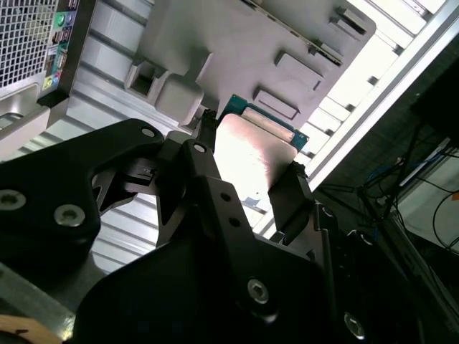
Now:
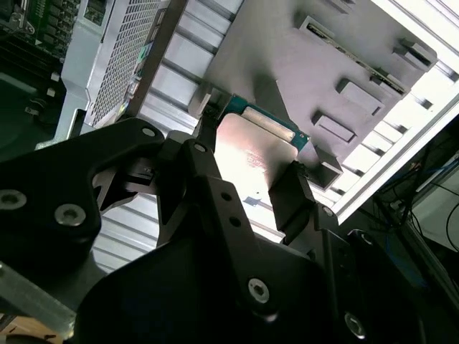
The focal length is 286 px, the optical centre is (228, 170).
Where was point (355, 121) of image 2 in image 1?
[298, 97]
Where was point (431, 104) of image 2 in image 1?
[377, 80]
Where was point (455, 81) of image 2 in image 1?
[399, 55]
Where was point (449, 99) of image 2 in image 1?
[395, 74]
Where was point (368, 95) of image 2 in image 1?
[306, 68]
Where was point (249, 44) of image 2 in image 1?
[179, 15]
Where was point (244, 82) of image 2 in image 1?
[179, 55]
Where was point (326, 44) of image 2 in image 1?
[256, 13]
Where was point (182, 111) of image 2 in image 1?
[120, 88]
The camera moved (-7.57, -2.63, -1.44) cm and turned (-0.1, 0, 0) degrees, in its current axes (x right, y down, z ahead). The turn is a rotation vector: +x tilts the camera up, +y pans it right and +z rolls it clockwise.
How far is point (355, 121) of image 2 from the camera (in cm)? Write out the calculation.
In image 1: (298, 97)
Lens distortion: small
With the camera's turn undone = (298, 97) rotated by (0.1, 0, 0) degrees = (298, 96)
Parallax in x = 298 - 355 = -57 px
Pixels from centre = 298 - 228 = 70 px
Depth = (focal length * move right - pixels from centre * move ahead) / parallax = (286 * (-7.57) - 70 * (-1.44)) / (-57) = (-2165.02 - (-100.8)) / (-57) = -2064.22 / (-57) = 36.2 cm
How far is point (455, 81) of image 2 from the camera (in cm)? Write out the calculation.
In image 1: (399, 55)
Lens distortion: small
With the camera's turn undone = (399, 55) rotated by (0.1, 0, 0) degrees = (399, 54)
Parallax in x = 399 - 455 = -56 px
Pixels from centre = 399 - 228 = 171 px
Depth = (focal length * move right - pixels from centre * move ahead) / parallax = (286 * (-7.57) - 171 * (-1.44)) / (-56) = (-2165.02 - (-246.24)) / (-56) = -1918.78 / (-56) = 34.3 cm
